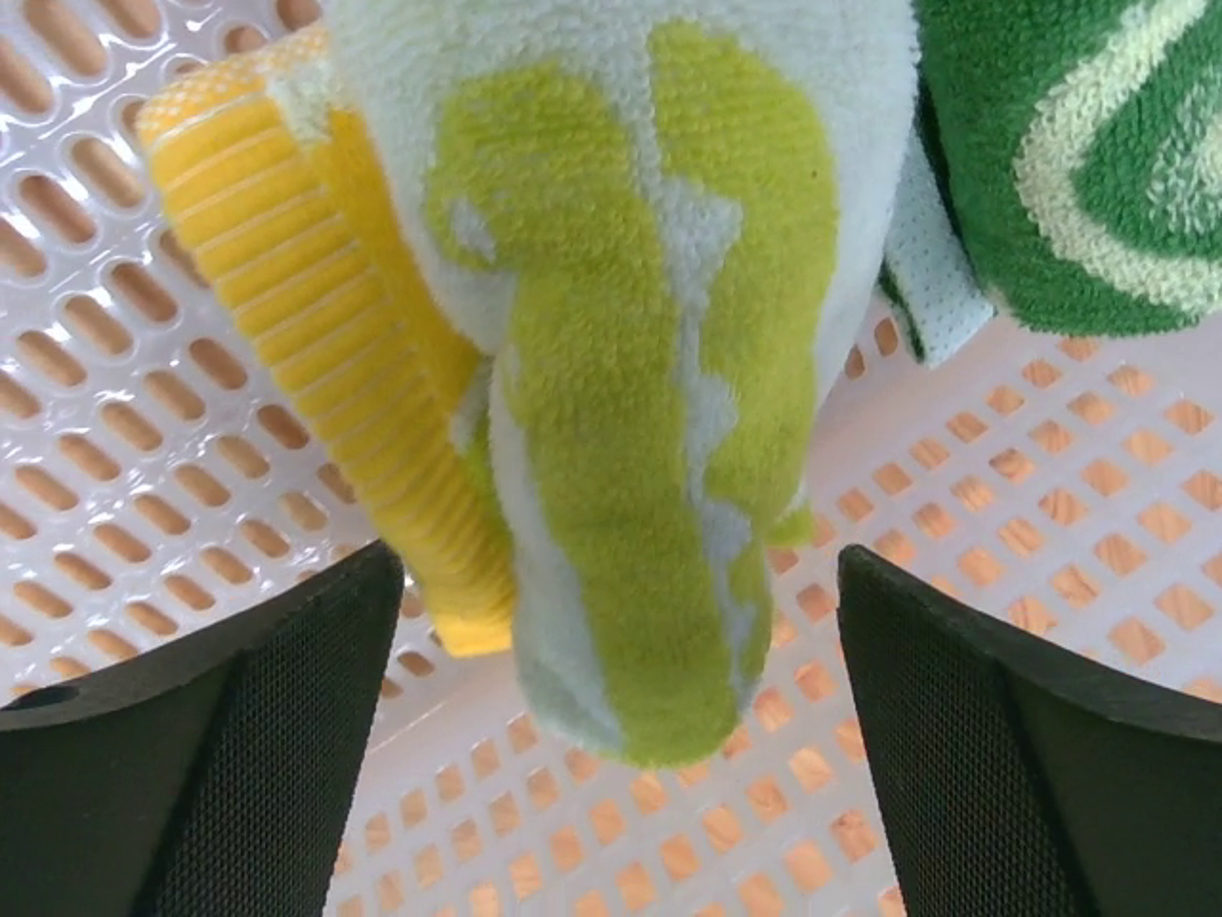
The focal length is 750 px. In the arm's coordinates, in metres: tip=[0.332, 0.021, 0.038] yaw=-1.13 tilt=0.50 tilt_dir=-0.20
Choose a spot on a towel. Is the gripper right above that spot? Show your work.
Towel: pixel (264, 170)
Where the gripper would land: (618, 566)
Gap right in the picture ≈ -0.050 m
Gap up in the picture ≈ 0.076 m
Picture right, in the arm's axes = (cos(yaw), sin(yaw)) = (cos(-1.13), sin(-1.13)) = (0.427, -0.904)
Picture up, in the arm's axes = (-sin(yaw), cos(yaw)) = (0.904, 0.427)
Move = gap right × picture right + gap up × picture up = -0.050 × (0.427, -0.904) + 0.076 × (0.904, 0.427) = (0.047, 0.078) m
Goal = tip + move = (0.332, 0.021) + (0.047, 0.078) = (0.379, 0.099) m
Length of the move = √(0.047² + 0.078²) = 0.091 m
Lined up (within 0.02 m)? 0.091 ≥ 0.02, so no
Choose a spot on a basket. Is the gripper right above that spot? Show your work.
Basket: pixel (1041, 476)
Where the gripper would land: (618, 566)
Gap right in the picture ≈ 0.089 m
Gap up in the picture ≈ 0.013 m
Picture right, in the arm's axes = (cos(yaw), sin(yaw)) = (cos(-1.13), sin(-1.13)) = (0.427, -0.904)
Picture up, in the arm's axes = (-sin(yaw), cos(yaw)) = (0.904, 0.427)
Move = gap right × picture right + gap up × picture up = 0.089 × (0.427, -0.904) + 0.013 × (0.904, 0.427) = (0.050, -0.075) m
Goal = tip + move = (0.332, 0.021) + (0.050, -0.075) = (0.382, -0.054) m
Length of the move = √(0.050² + (-0.075)²) = 0.090 m
Lined up (within 0.02 m)? 0.090 ≥ 0.02, so no
